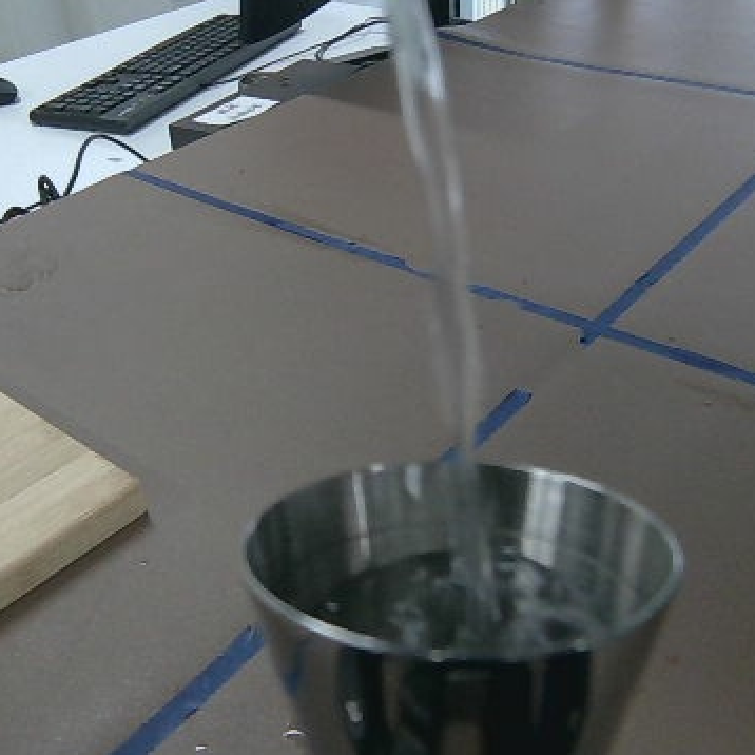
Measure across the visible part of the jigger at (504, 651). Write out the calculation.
Actual span: about 3.8 cm
Edges: (270, 651), (648, 651)
Span in pixels = 648 - 270 = 378 px
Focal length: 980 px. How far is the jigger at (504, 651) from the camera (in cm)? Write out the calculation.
Distance = focal length * actual span / span in pixels = 980 * 3.8 / 378 = 9.9 cm
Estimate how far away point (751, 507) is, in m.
0.405
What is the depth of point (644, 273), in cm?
57.6
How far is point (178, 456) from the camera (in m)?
0.454
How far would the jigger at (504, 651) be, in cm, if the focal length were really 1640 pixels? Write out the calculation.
Distance = focal length * actual span / span in pixels = 1640 * 3.8 / 378 = 16.5 cm
